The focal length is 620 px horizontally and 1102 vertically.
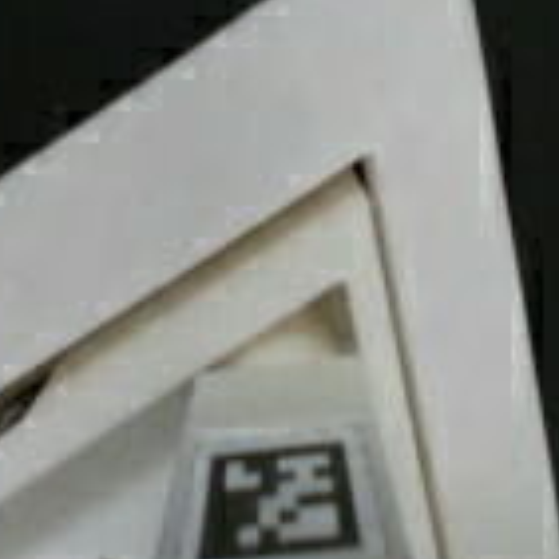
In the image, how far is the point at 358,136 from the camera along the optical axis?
106mm

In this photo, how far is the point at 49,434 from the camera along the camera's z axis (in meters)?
0.113

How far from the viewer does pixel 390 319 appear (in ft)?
0.366

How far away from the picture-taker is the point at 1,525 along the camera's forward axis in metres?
0.144

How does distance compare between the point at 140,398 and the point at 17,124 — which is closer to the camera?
the point at 140,398

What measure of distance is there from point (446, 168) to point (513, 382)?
2.5cm

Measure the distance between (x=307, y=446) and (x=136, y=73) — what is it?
7.1 cm

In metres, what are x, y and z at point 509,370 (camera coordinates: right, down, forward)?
(0.041, 0.009, 0.112)

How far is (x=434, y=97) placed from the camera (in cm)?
10.5

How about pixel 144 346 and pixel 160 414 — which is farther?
pixel 160 414

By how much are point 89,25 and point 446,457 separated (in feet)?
0.287

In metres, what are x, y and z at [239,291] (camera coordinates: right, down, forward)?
(-0.007, 0.001, 0.110)

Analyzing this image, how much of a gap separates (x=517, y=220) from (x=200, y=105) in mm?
72

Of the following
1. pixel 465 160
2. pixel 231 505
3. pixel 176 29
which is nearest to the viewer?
pixel 231 505

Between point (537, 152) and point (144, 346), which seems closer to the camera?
point (144, 346)

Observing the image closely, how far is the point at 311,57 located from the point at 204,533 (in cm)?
5.2

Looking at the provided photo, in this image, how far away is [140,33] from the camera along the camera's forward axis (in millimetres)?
132

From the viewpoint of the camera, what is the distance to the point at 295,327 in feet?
0.403

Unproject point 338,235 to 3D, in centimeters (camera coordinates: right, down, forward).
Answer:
(1.0, -0.4, 10.8)

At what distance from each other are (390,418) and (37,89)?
84 mm

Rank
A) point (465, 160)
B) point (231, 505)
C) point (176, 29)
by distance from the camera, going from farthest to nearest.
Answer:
point (176, 29), point (465, 160), point (231, 505)

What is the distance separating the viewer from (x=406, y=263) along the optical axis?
4.30 inches

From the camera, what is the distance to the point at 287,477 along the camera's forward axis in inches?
3.11
